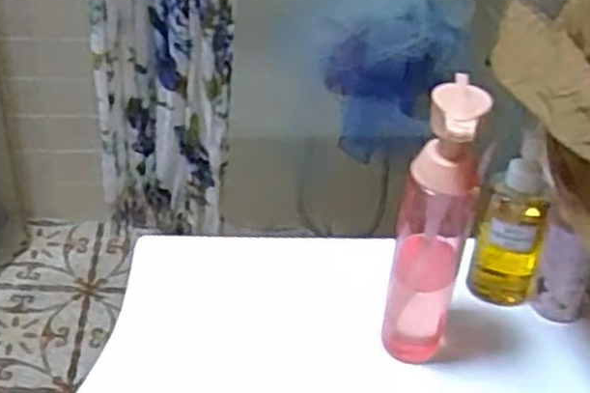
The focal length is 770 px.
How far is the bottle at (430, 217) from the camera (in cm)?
57.8
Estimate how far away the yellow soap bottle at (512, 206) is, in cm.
65.7
